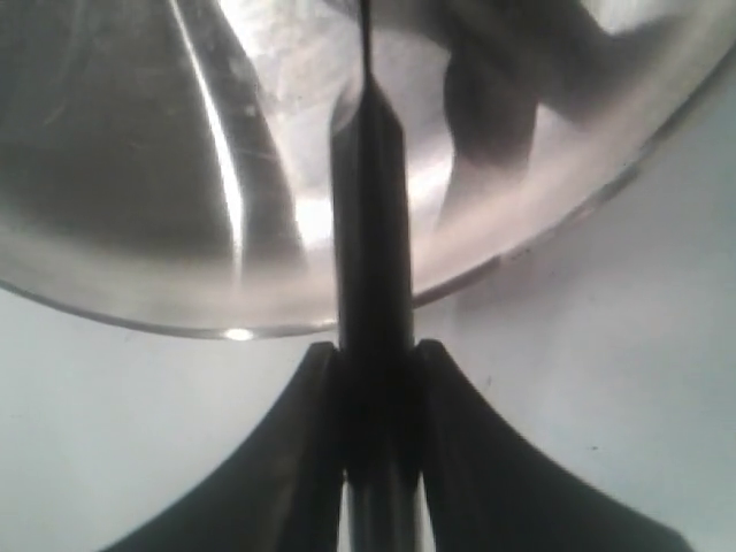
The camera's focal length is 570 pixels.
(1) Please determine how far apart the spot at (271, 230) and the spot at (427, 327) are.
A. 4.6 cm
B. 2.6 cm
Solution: A. 4.6 cm
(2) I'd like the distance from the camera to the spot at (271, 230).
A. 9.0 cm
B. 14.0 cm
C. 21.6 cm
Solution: B. 14.0 cm
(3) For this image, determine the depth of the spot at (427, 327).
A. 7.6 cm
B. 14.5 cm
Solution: B. 14.5 cm
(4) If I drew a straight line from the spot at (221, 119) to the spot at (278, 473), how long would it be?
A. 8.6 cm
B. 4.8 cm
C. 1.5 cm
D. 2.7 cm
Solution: A. 8.6 cm
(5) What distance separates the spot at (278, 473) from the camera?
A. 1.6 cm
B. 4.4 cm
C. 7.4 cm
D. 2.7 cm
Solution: C. 7.4 cm
